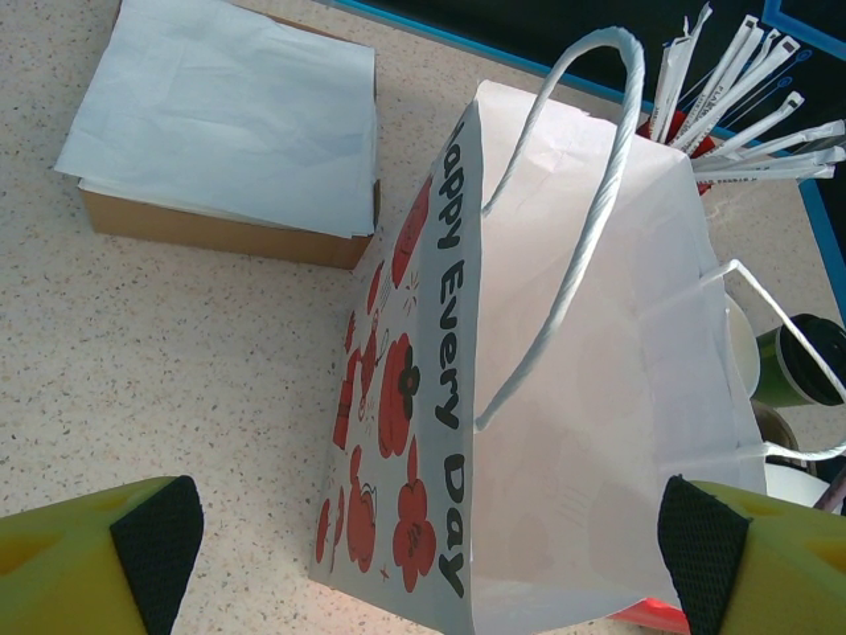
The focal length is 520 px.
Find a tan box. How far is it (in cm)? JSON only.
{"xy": [122, 217], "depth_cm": 36.9}
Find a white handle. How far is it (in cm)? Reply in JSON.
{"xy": [612, 179], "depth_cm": 14.6}
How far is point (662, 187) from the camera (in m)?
0.250
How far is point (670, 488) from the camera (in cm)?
9.0
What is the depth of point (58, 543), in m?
0.067
